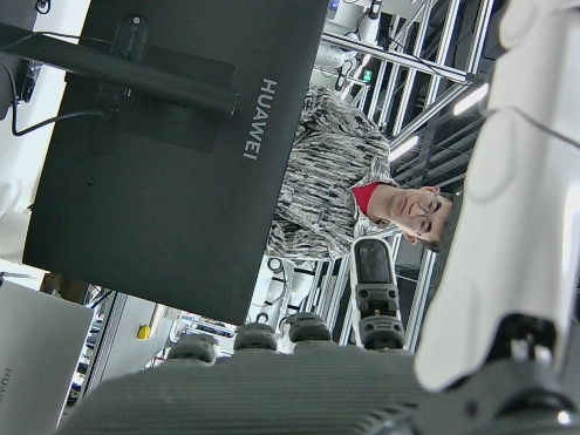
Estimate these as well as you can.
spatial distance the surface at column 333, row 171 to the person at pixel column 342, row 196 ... 3.1 inches.
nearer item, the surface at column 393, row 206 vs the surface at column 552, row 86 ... The surface at column 552, row 86.
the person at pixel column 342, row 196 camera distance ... 63.3 inches.
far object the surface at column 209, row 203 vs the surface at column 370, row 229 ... The surface at column 370, row 229.
